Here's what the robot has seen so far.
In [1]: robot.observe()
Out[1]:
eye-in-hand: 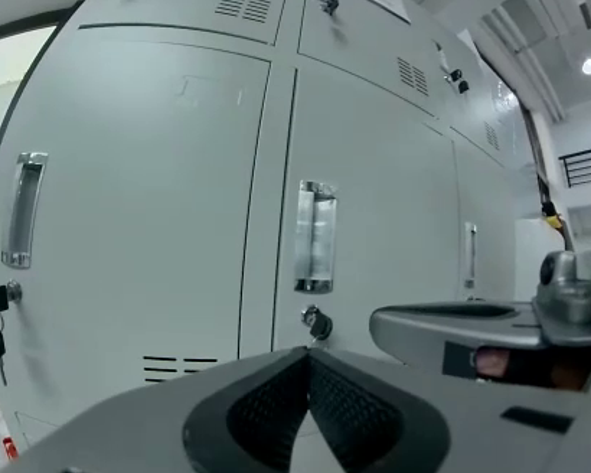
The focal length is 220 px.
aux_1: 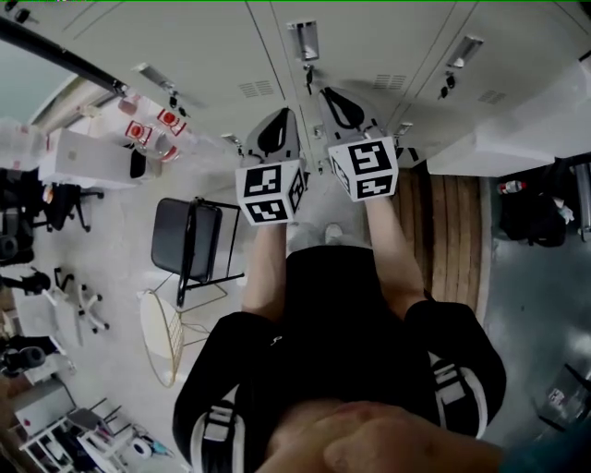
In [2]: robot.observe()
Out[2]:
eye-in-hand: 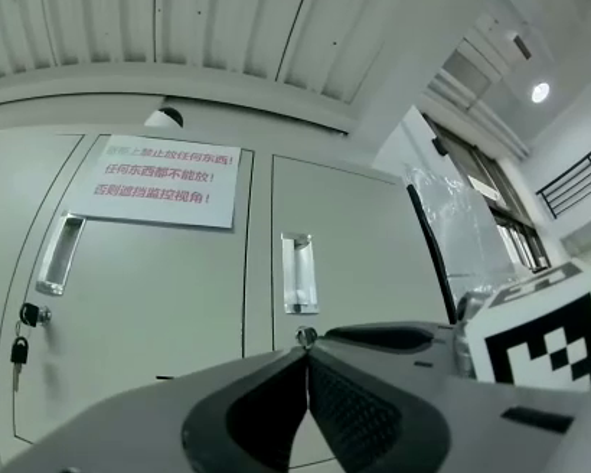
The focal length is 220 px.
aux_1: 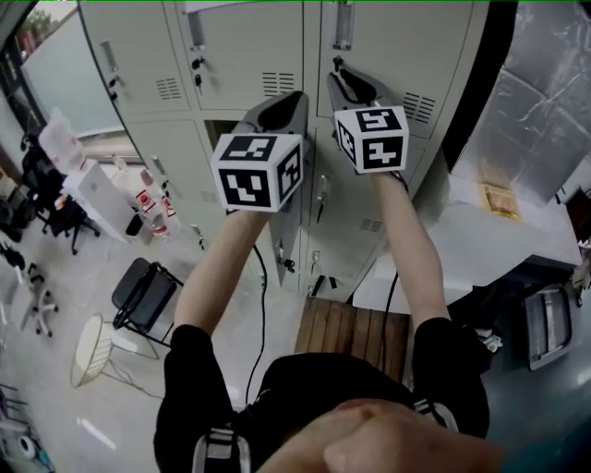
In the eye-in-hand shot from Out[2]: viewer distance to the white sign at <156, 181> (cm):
27
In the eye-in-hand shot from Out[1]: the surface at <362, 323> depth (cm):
23
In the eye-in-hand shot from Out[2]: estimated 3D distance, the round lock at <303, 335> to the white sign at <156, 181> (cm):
28
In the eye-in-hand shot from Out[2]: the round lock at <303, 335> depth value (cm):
23
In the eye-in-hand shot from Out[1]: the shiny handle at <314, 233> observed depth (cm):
22
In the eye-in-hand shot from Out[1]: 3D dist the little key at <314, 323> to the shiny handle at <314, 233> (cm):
9
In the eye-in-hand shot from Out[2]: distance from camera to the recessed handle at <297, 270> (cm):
27
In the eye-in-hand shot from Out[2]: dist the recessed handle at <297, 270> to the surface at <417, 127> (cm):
234
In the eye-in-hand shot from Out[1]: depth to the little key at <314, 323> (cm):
20
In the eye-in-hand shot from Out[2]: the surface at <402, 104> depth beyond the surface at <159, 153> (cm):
76
